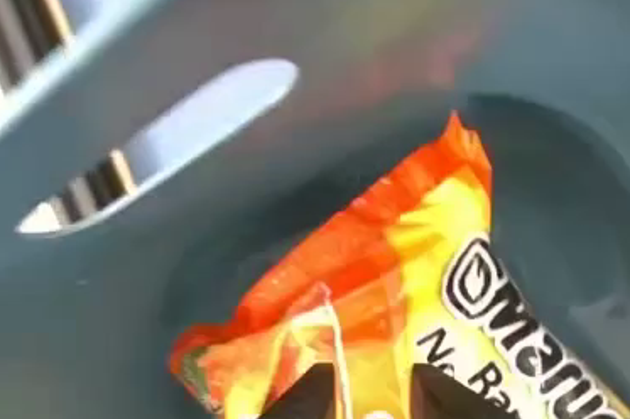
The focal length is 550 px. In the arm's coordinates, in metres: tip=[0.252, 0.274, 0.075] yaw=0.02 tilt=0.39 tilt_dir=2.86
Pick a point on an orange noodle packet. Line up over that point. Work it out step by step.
Orange noodle packet: at (389, 296)
Spot straight below the gripper: (407, 343)
Gap right in the picture ≈ -0.005 m
Gap up in the picture ≈ 0.011 m
Picture right, in the arm's axes = (cos(yaw), sin(yaw)) = (cos(0.02), sin(0.02)) = (1.000, 0.020)
Picture up, in the arm's axes = (-sin(yaw), cos(yaw)) = (-0.020, 1.000)
Move = gap right · picture right + gap up · picture up = -0.005 · (1.000, 0.020) + 0.011 · (-0.020, 1.000) = (-0.005, 0.011) m
New position = tip + move = (0.252, 0.274) + (-0.005, 0.011) = (0.247, 0.285) m
Length of the move = √((-0.005)² + 0.011²) = 0.012 m
Lined up before moving (within 0.02 m)? 0.012 < 0.02, so yes
